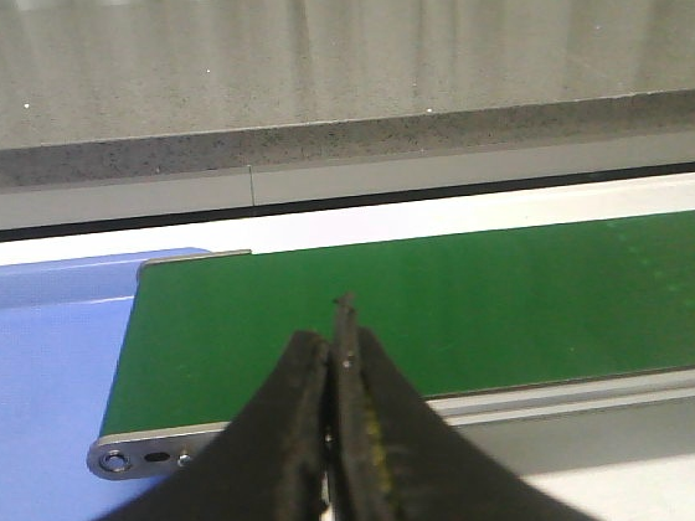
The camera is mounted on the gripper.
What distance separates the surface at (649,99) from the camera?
60.2cm

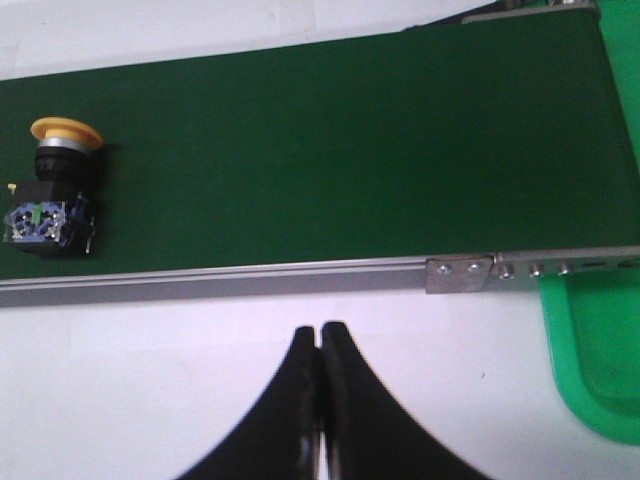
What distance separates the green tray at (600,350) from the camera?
28.8cm

